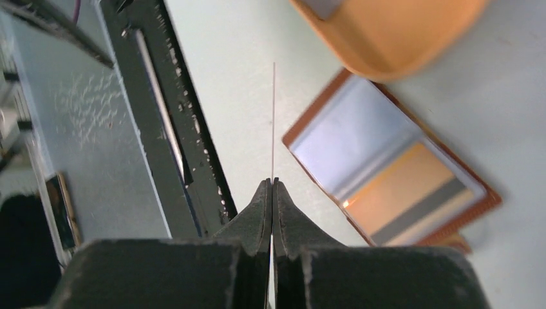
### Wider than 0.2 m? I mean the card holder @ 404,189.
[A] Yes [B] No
[B]

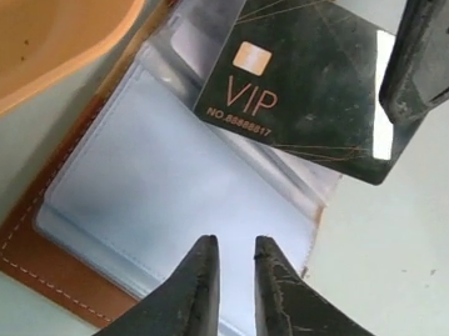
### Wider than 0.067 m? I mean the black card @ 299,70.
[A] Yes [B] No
[B]

